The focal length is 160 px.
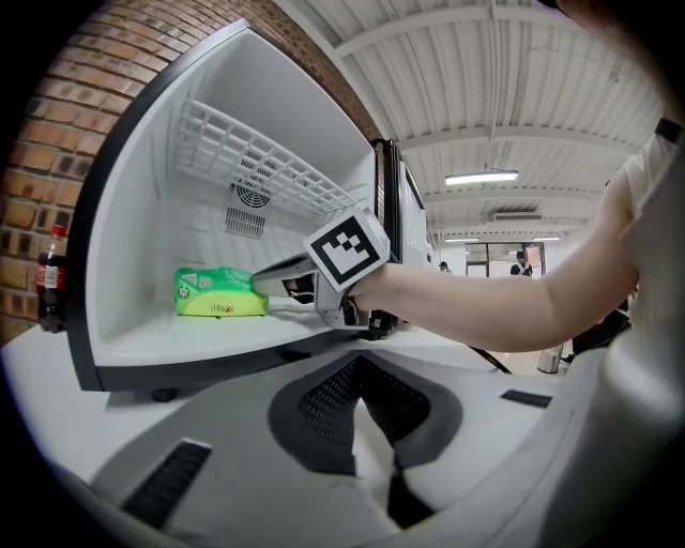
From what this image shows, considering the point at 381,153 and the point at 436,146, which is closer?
the point at 381,153

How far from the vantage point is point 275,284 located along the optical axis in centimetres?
19.2

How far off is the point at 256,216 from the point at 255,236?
1.73 inches

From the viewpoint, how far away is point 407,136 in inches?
69.41

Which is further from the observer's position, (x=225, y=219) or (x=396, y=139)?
(x=396, y=139)

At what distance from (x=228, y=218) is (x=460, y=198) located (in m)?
3.910

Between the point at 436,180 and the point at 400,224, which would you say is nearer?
the point at 400,224

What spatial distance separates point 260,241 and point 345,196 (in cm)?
21.4

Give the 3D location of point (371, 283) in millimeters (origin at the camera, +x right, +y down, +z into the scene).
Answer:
(25, 11, 183)

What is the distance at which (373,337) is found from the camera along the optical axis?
31.7 centimetres

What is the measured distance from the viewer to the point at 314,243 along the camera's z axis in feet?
0.496

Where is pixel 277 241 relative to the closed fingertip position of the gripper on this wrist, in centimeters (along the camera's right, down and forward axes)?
(-18.3, -13.2, 26.1)

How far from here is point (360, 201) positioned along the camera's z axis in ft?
1.119

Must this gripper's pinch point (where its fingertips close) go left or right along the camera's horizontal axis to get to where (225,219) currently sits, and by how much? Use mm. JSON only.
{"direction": "left", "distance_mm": 256}

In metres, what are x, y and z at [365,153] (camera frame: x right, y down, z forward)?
(0.038, -0.294, 0.342)

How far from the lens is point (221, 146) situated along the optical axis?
162 mm

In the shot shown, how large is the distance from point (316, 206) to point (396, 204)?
18.5cm

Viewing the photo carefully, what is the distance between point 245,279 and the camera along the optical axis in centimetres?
22.2

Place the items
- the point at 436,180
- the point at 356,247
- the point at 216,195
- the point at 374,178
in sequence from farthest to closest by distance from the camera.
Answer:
the point at 436,180
the point at 374,178
the point at 216,195
the point at 356,247

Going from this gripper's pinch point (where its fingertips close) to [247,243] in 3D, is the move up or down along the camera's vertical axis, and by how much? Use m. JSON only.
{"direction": "up", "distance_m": 0.119}

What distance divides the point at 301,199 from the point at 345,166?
0.147 metres

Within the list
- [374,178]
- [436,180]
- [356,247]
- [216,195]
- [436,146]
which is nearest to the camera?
[356,247]

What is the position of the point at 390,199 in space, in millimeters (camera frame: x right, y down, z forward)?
(87, -159, 325)

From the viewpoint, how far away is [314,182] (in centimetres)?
27.7

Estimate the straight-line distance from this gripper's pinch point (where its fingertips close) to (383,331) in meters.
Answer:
0.224

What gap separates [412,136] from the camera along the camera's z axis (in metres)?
1.744

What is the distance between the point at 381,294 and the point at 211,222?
33.1 cm
